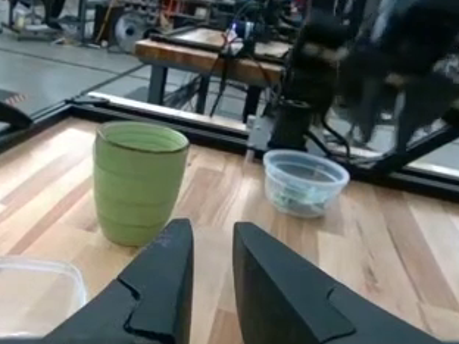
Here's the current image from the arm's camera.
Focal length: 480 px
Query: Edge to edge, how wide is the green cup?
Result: The width across the green cup works out to 86 mm.
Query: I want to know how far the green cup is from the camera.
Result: Seen from the camera, the green cup lies at a depth of 453 mm.
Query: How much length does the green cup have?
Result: The object referred to as the green cup is roughly 130 mm long.
